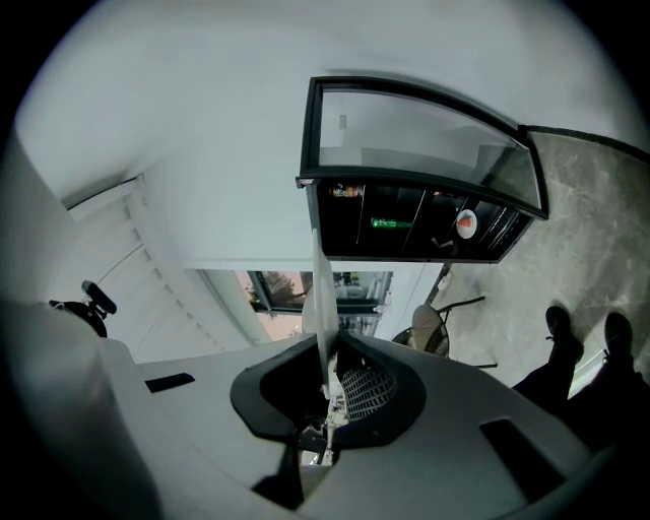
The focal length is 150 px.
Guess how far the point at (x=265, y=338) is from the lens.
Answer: 90.3 inches
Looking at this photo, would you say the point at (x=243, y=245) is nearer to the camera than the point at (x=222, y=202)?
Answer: no
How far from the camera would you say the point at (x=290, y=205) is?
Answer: 33.4 inches
